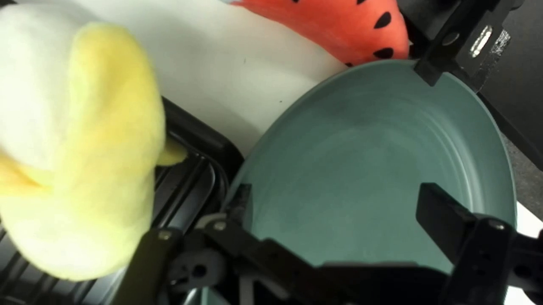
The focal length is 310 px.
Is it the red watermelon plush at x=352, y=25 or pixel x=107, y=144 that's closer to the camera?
Pixel x=107, y=144.
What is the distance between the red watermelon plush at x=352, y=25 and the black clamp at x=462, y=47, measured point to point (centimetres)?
5.8 cm.
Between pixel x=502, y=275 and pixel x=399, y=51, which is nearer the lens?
Pixel x=502, y=275.
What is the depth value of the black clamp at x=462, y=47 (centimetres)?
16.1 cm.
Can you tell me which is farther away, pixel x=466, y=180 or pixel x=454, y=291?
Pixel x=466, y=180.
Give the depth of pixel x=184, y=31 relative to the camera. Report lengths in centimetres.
18.0 cm.
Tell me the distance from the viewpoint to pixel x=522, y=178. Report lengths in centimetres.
27.7 cm.
